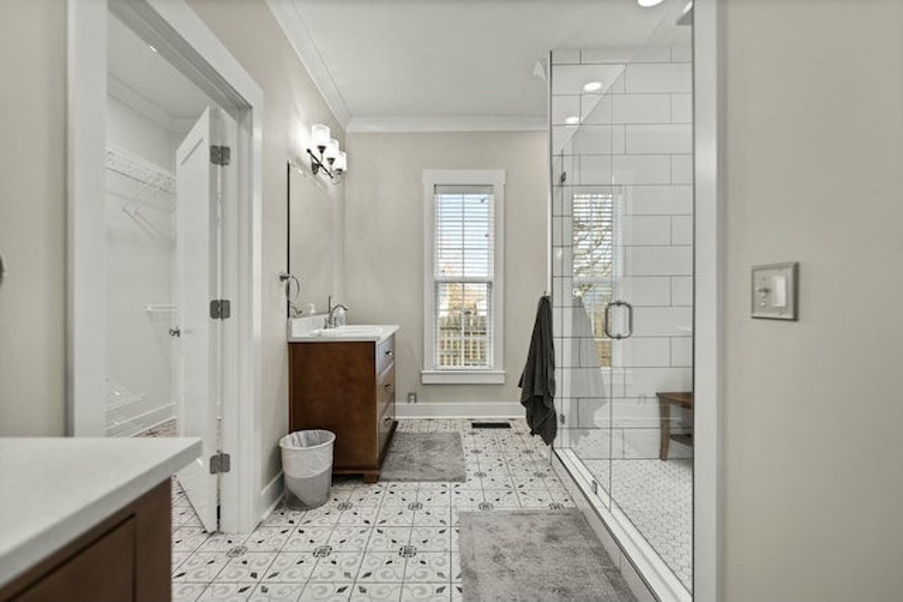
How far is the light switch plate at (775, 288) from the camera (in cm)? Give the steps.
Edge pixels: (774, 263), (774, 320)
Real size ≈ 12.2 cm
Size in the image = 320 − 263 = 57 px
Focal length ≈ 410 px
Depth = focal length × real size / size in the image = 410 × 12.2 / 57 = 87.8 cm
